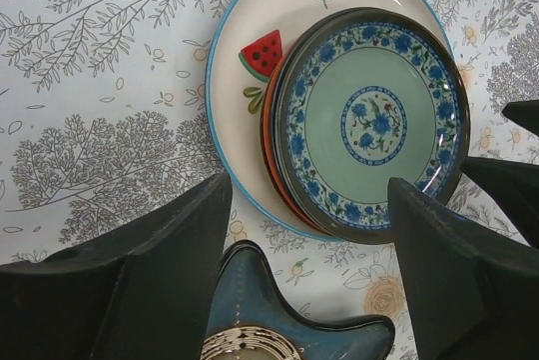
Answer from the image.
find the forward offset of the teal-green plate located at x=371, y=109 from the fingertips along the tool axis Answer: 10.3 centimetres
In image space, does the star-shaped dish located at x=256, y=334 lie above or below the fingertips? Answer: below
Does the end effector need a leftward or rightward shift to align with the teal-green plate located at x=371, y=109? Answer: right
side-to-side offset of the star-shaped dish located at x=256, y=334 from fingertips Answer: left 3.7 centimetres
